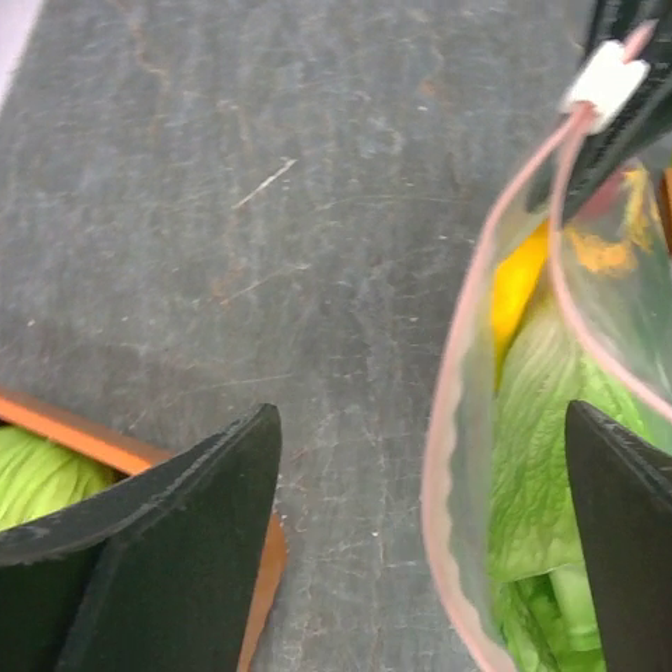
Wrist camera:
The axial distance from the jaws to the cabbage at [16, 476] is 0.067 meters.
The TCP must translate sideways to align with the cabbage at [16, 476], by 0.217 meters left.
